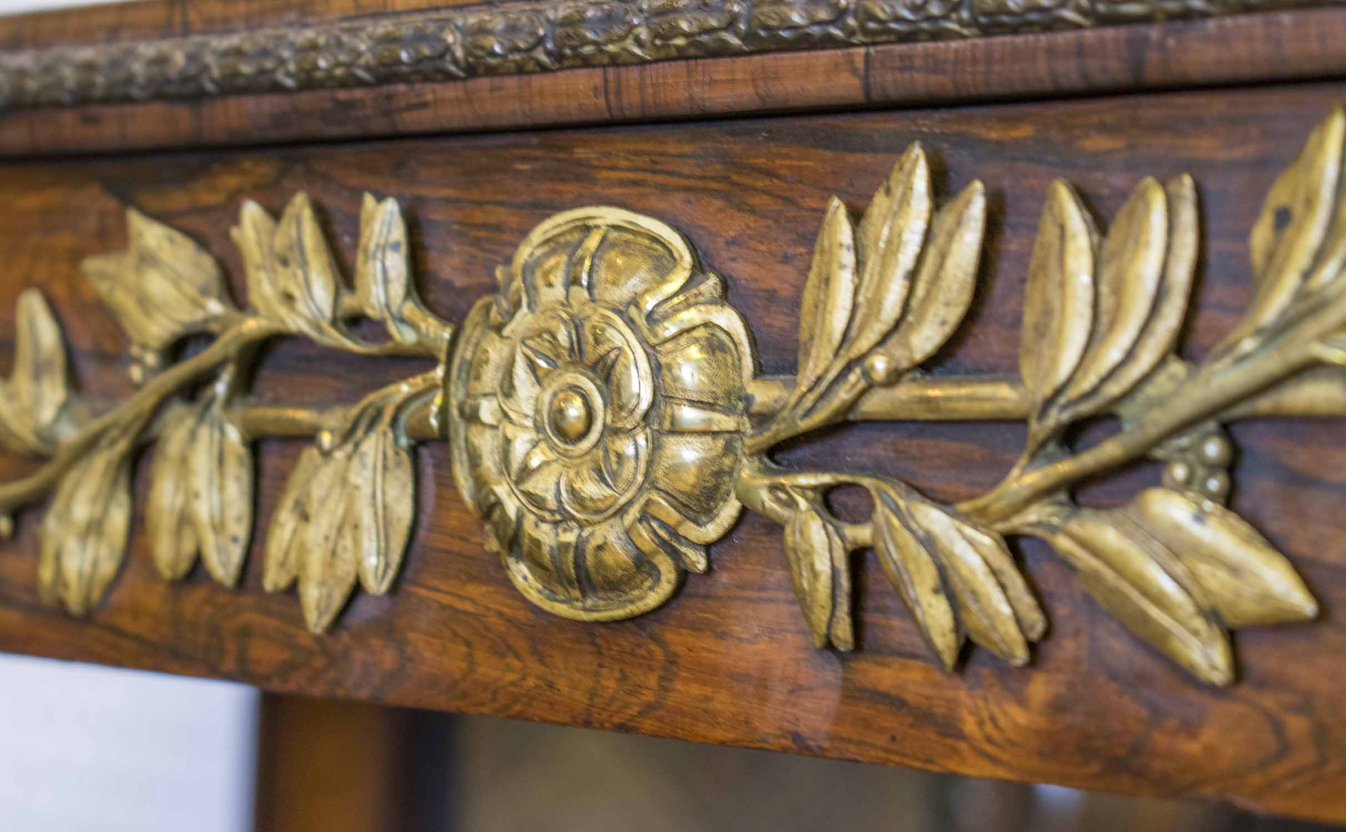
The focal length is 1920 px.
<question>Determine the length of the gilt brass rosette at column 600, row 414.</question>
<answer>0.066 metres</answer>
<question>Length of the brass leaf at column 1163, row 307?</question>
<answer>0.034 metres</answer>
